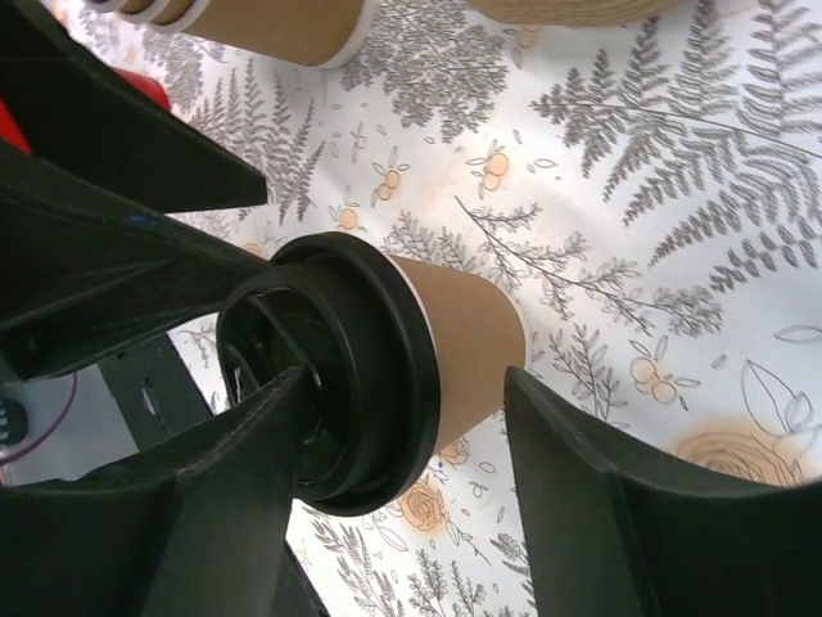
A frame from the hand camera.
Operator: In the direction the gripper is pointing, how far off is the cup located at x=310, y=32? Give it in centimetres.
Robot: Approx. 17.9 cm
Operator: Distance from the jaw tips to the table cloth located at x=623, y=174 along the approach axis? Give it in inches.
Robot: Approx. 3.2 in
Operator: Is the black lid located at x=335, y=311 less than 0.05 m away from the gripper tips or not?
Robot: Yes
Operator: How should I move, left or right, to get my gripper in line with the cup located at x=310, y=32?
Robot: Left
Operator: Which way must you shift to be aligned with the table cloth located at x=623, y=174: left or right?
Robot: Right
